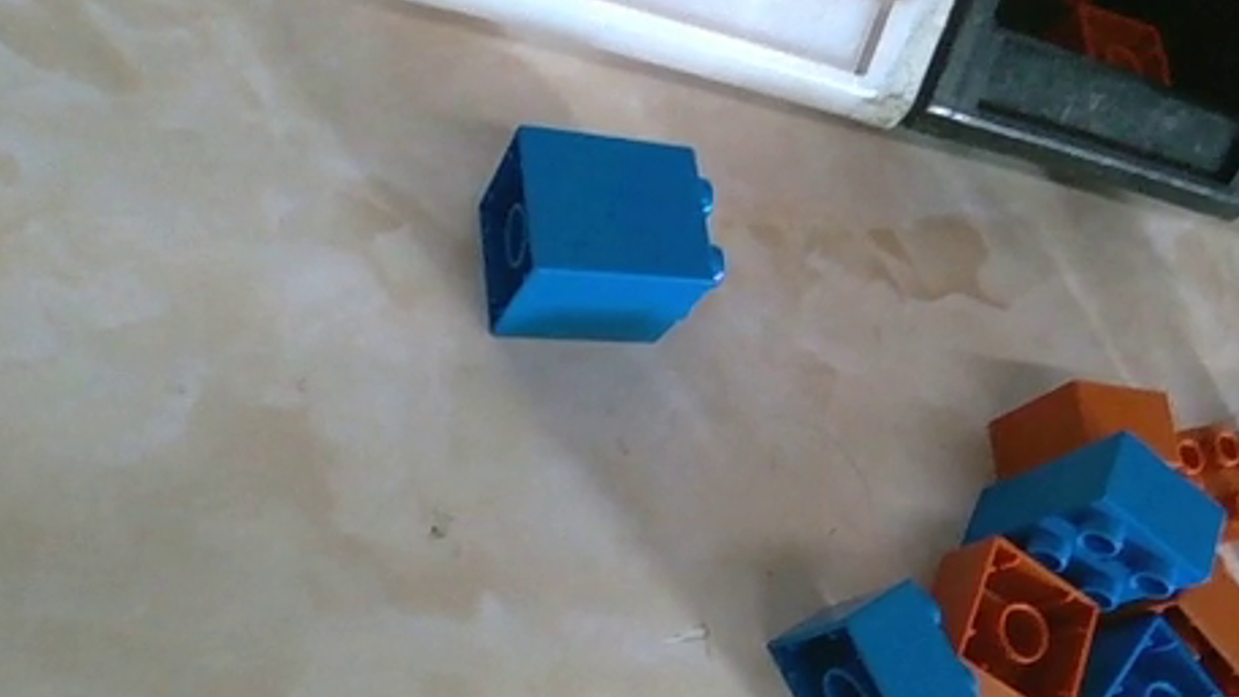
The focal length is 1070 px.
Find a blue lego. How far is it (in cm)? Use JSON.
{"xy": [600, 253], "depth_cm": 20.5}
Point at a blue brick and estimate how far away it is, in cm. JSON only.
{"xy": [871, 671], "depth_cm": 20.3}
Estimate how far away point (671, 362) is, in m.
0.242
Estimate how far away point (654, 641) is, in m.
0.219
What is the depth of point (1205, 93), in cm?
31.2
